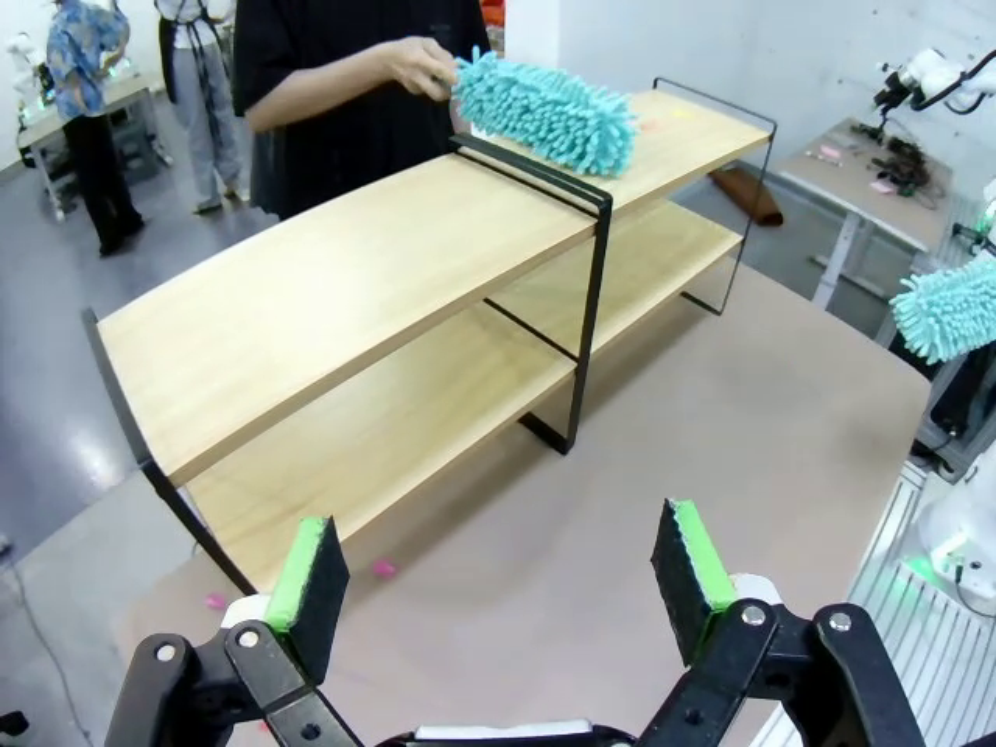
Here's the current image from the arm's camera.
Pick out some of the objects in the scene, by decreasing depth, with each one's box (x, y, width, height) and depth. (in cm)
- brown leather roll: [710, 167, 74, 60], 284.4 cm
- small pink object: [372, 559, 25, 20], 60.9 cm

